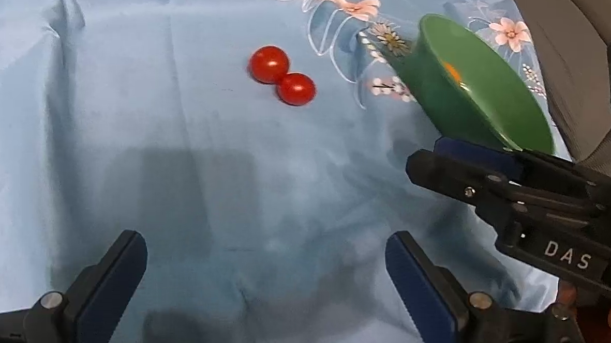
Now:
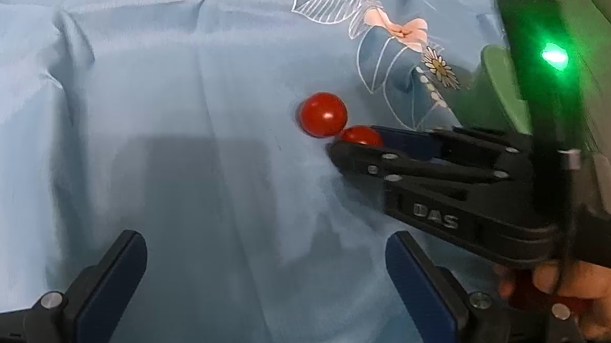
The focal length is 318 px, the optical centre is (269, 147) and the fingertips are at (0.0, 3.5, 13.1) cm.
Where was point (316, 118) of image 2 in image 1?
[262, 65]
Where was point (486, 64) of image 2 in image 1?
[423, 30]
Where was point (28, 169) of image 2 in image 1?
[26, 100]
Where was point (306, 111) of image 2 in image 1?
[253, 61]
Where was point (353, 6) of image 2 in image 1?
out of view
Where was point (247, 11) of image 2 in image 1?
out of view
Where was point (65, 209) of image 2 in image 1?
[56, 134]
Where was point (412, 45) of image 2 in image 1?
[360, 16]
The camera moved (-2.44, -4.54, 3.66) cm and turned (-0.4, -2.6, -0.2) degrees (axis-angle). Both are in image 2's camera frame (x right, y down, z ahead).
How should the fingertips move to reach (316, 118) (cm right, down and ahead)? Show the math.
Match in image 1: (262, 65)
Lens distortion: small
Corrected for the turn = (262, 65) rotated by (0.4, 2.6, 0.2) degrees = (277, 63)
Disparity in y = 63 - 118 = -55 px
Pixels from centre = 63 - 147 = -84 px
Depth = (focal length * move down - pixels from centre * move ahead) / disparity = (318 * (-4.54) - (-84) * 3.66) / (-55) = (-1443.72 - (-307.44)) / (-55) = -1136.28 / (-55) = 20.7 cm
Right of the camera = (x - centre x) * depth / focal length = (316 - 269) * 20.7 / 318 = 3.1 cm
Down from the camera = (y - centre y) * depth / focal length = (118 - 147) * 20.7 / 318 = -1.9 cm
From the fingertips = (right, down, depth) - fingertips = (3.1, -1.9, 20.7) - (0.0, 3.5, 13.1) = (3.1, -5.4, 7.6) cm
Between the fingers? no
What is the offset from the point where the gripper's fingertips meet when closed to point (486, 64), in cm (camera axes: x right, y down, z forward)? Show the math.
Match in image 1: (423, 30)
Lens distortion: too large to triangulate
Estimated depth ~ 21.4 cm
Right of the camera ~ 18.1 cm
Down from the camera ~ -7.0 cm
From the fingertips = (right, down, depth) - fingertips = (18.1, -7.0, 21.4) - (0.0, 3.5, 13.1) = (18.1, -10.5, 8.3) cm
Between the fingers? no
